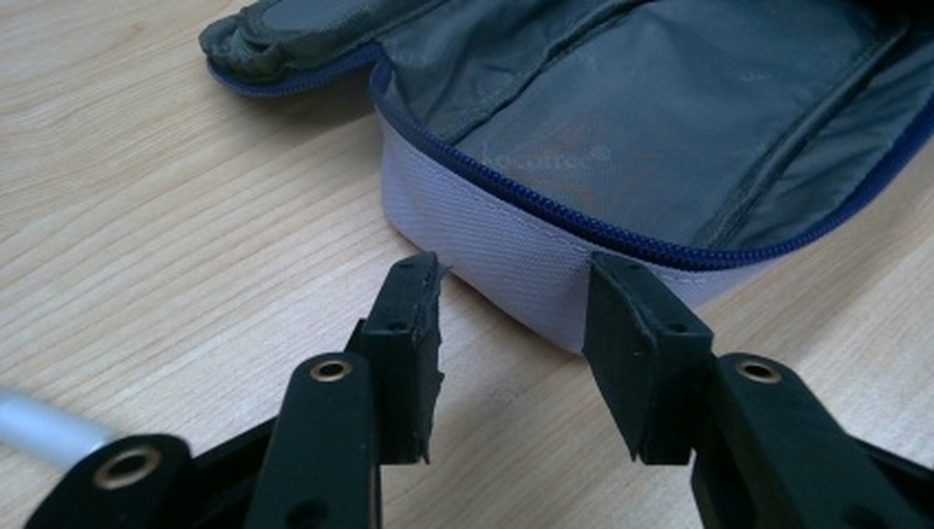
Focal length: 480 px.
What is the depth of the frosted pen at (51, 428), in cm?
11.0
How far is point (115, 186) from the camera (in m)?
0.168
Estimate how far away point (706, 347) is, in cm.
6.9
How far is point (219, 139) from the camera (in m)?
0.179
